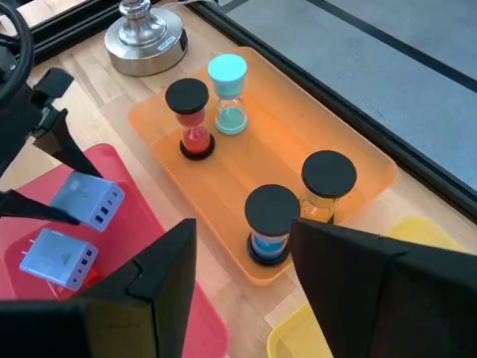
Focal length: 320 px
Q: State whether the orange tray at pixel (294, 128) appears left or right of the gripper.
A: Right
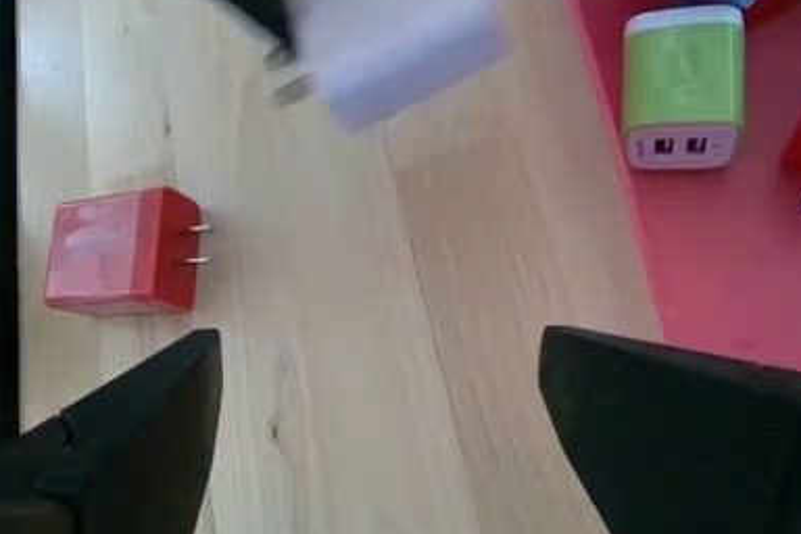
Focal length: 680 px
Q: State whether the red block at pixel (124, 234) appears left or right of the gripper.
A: Left
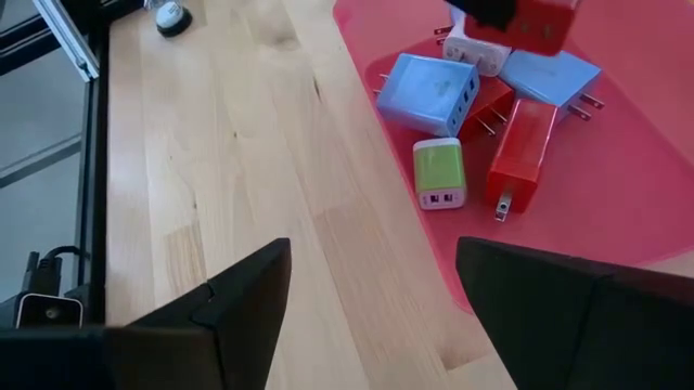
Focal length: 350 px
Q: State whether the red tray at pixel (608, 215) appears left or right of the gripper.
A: Right
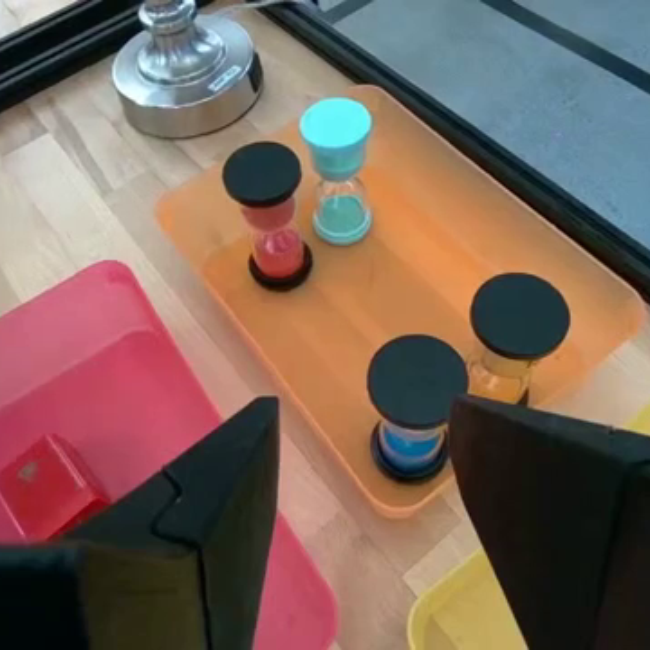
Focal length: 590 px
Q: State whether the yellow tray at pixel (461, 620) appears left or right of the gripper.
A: Right
